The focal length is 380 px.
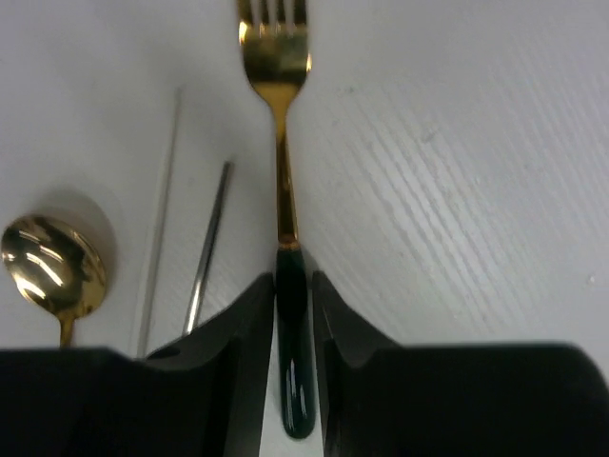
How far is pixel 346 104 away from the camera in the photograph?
0.453ft

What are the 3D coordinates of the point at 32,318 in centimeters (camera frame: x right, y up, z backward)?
(-11.6, -3.7, -15.8)

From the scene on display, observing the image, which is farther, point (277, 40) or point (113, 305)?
point (113, 305)

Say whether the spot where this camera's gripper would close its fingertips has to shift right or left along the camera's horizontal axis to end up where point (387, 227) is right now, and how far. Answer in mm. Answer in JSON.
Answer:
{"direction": "right", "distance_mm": 37}

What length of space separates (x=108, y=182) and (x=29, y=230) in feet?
0.110

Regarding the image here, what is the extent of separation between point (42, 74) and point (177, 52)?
5.1 cm

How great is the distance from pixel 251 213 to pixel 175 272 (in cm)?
4.0

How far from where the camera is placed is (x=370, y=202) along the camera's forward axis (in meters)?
0.146

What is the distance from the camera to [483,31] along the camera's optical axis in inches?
5.20

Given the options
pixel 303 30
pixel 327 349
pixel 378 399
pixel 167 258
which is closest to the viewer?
pixel 378 399

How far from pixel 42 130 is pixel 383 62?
0.130 m

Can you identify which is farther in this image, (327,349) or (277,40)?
(277,40)

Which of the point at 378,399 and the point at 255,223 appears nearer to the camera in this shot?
the point at 378,399

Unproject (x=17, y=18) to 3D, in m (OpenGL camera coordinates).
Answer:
(-0.103, 0.076, -0.133)

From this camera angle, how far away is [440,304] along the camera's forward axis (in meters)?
0.155

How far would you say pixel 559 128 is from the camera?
13.9 cm

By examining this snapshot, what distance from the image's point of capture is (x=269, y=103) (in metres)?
0.136

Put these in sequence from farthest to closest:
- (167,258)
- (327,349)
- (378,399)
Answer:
1. (167,258)
2. (327,349)
3. (378,399)

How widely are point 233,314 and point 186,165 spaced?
0.070 meters

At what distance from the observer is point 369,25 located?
0.434 feet

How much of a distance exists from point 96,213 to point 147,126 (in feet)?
0.134

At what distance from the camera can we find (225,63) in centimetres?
13.5

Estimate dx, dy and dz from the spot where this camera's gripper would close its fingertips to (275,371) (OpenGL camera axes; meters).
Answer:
(-0.008, -0.040, -0.008)

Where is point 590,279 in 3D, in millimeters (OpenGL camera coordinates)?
(116, -20, -152)

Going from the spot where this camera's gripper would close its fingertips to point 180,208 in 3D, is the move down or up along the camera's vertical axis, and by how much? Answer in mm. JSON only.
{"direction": "up", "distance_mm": 28}

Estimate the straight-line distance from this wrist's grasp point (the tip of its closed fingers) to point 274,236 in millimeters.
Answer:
19

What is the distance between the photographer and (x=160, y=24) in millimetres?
133
